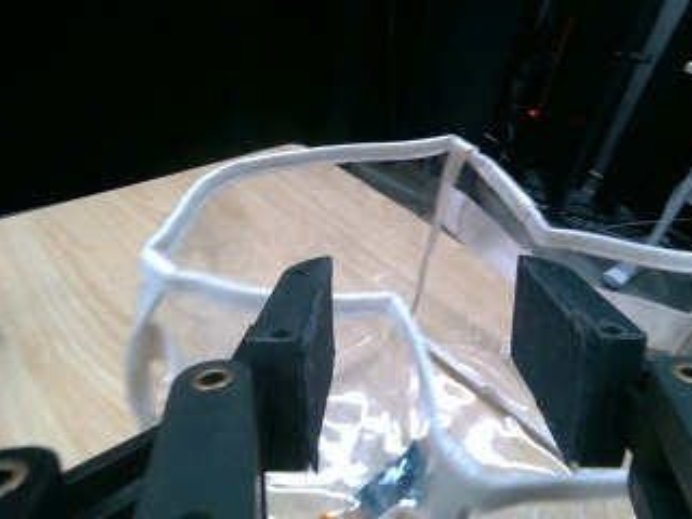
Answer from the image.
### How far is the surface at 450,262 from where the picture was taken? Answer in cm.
52.6

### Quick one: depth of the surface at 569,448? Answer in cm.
7.5

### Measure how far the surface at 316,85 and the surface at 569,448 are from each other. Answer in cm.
169.8

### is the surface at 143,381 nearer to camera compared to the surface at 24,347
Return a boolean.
true

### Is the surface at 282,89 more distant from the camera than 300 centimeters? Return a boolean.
false

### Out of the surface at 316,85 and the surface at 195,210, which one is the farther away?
surface at 316,85

